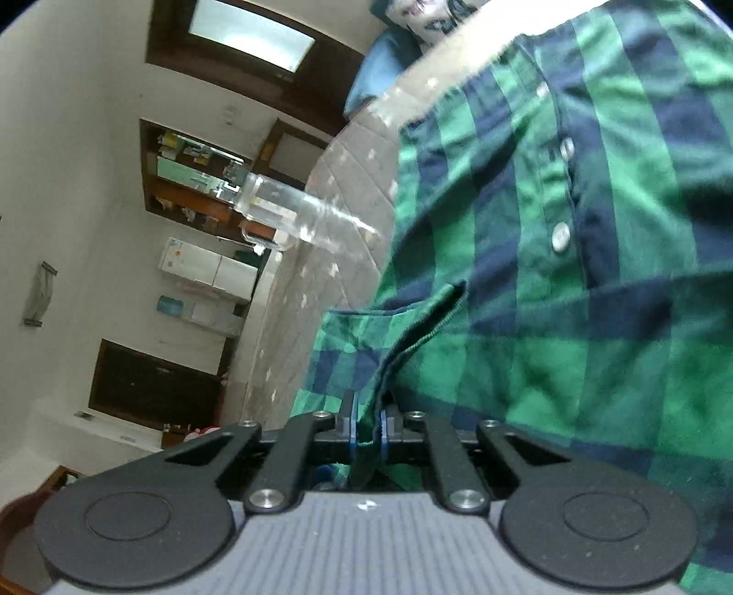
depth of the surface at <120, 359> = 3.79 metres
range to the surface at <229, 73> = 1.98 metres
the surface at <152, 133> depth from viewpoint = 2.59 metres
